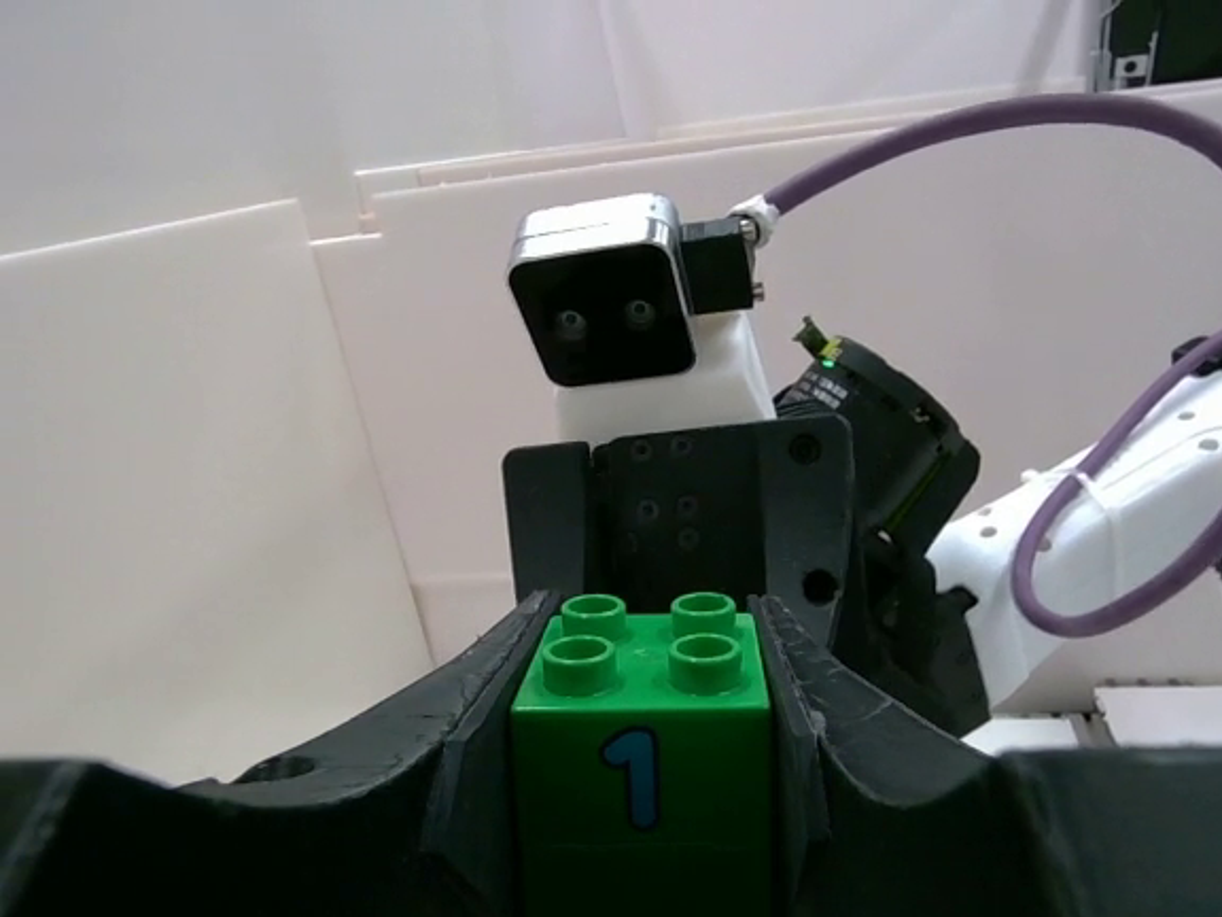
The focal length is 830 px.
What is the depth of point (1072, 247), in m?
0.697
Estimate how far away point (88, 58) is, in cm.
58.2
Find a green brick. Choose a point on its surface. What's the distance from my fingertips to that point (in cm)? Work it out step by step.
Where the fingertips would meet: pixel (652, 611), depth ≈ 14.9 cm
Green brick: pixel (639, 722), depth ≈ 10.0 cm
Forward = object depth - fingertip depth = 10.0 - 14.9 = -4.9 cm
Right of the fingertips ≈ 0.0 cm
Down from the fingertips ≈ 0.8 cm
Distance = √(forward² + right² + down²) = √((-4.9)² + 0.0² + 0.8²) = 5.0 cm
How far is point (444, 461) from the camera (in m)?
0.860
